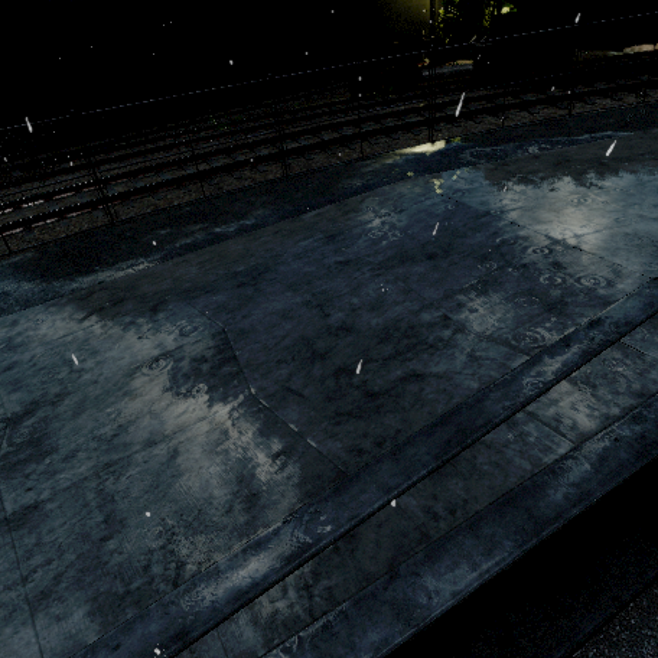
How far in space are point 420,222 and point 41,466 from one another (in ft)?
18.4

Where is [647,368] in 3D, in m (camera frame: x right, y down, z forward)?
(2.57, 0.31, 3.82)

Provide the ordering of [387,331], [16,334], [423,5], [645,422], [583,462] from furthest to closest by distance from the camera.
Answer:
[423,5], [16,334], [387,331], [645,422], [583,462]

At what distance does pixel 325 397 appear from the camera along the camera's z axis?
397 cm

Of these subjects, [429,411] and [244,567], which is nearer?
[244,567]

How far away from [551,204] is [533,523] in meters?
5.50

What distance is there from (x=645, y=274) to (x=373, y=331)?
2.98 metres

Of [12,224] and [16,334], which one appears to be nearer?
[16,334]

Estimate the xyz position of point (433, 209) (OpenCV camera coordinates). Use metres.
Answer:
(1.66, -1.90, 7.31)

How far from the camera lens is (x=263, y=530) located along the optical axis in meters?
3.00

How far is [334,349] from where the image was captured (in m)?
4.52

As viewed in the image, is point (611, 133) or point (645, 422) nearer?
point (645, 422)

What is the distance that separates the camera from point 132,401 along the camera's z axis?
4222mm

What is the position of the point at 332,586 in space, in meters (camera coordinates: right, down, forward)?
(0.02, 1.45, 2.68)

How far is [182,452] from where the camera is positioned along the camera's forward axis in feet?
11.9

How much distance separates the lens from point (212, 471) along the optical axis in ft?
11.3

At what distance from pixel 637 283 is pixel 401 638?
4.25 metres

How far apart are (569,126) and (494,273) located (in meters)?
8.48

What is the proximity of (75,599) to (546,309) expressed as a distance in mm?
4494

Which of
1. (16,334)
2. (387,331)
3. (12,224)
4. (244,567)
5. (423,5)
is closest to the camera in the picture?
(244,567)

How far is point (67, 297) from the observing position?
6255 millimetres

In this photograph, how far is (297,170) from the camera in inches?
432

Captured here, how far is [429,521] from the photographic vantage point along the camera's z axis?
2.94m
